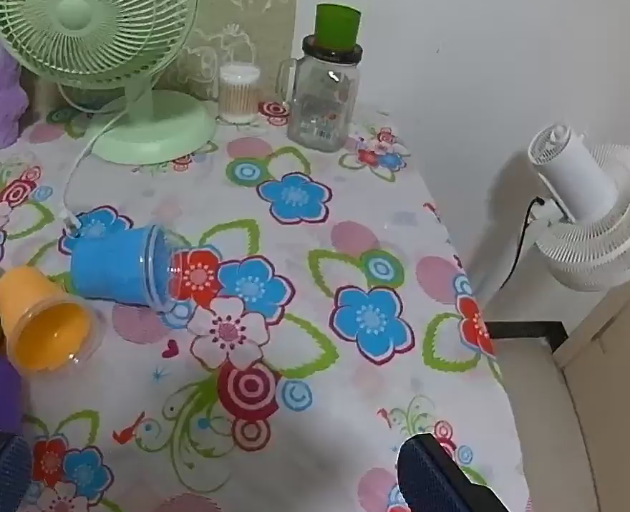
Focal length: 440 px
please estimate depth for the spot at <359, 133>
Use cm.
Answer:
62.8
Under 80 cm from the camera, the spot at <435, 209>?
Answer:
yep
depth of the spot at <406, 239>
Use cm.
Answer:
48.5
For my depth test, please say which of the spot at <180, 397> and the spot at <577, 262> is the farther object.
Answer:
spot at <577, 262>
